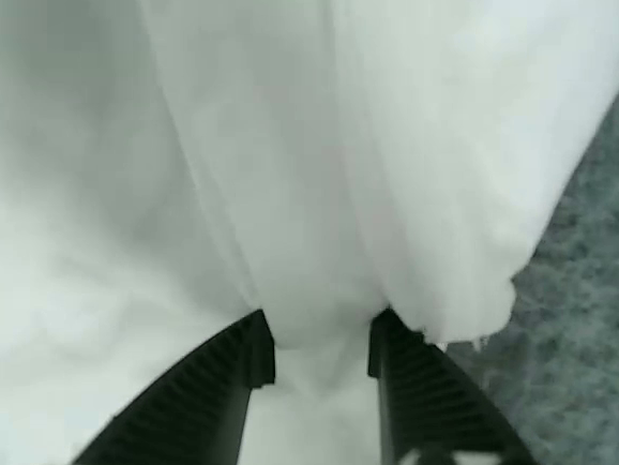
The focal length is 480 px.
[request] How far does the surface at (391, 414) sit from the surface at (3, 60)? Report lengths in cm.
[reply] 13.3cm
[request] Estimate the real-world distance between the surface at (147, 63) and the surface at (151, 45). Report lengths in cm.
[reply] 0.5cm
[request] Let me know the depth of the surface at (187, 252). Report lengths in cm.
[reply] 14.8cm
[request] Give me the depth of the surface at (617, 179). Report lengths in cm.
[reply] 12.2cm
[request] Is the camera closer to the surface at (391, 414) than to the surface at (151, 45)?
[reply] yes
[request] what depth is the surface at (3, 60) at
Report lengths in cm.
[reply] 12.9cm
